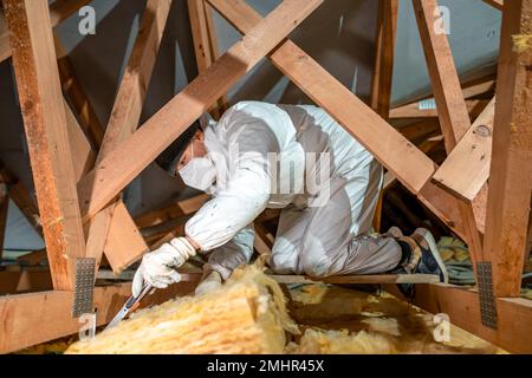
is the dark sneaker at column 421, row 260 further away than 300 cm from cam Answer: No.
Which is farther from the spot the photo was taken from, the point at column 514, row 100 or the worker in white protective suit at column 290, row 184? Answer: It would be the worker in white protective suit at column 290, row 184.
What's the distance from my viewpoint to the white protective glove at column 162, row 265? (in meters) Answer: That's 1.849 m.
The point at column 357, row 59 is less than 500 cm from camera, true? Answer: Yes.
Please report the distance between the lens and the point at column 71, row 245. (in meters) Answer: 1.691 m or so.
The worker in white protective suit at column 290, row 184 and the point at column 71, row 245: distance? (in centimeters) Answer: The distance is about 86.1 cm.
